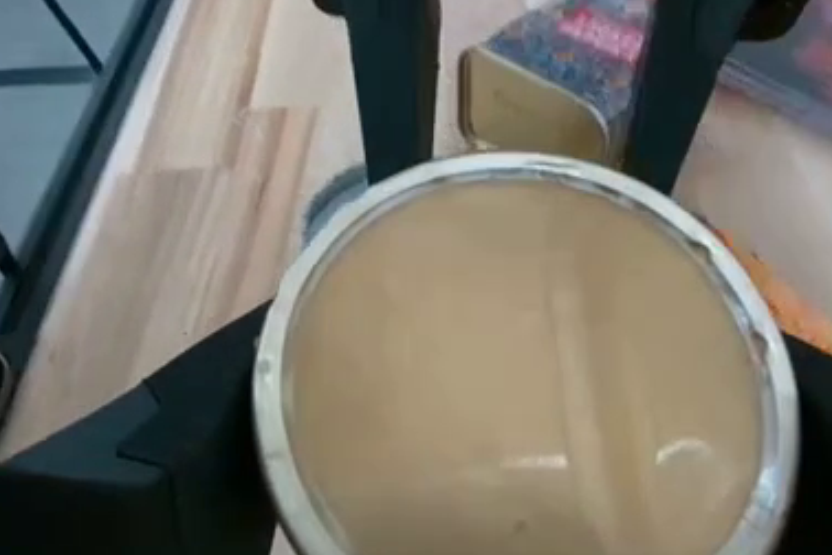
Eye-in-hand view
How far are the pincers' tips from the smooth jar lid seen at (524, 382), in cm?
3.1

